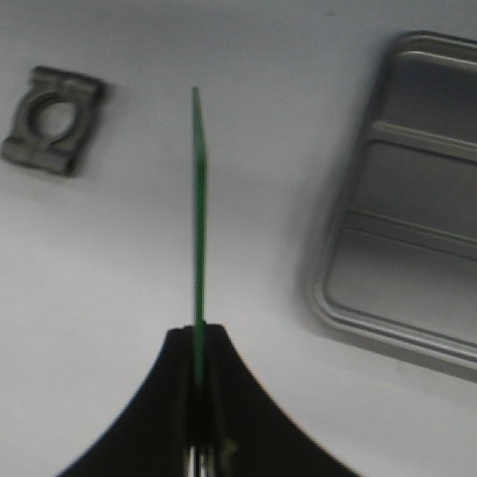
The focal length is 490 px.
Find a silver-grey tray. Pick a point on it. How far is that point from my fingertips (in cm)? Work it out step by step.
Where the fingertips would meet: at (200, 365), depth ≈ 11.7 cm
Silver-grey tray: at (415, 275), depth ≈ 22.6 cm
Forward = object depth − fingertip depth = 22.6 − 11.7 = 10.9 cm
Right of the fingertips ≈ 10.0 cm
Down from the fingertips ≈ -1.1 cm
Total distance = √(forward² + right² + down²) = √(10.9² + 10.0² + (-1.1)²) = 14.8 cm
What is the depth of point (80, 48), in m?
0.28
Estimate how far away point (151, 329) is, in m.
0.24
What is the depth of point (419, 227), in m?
0.23
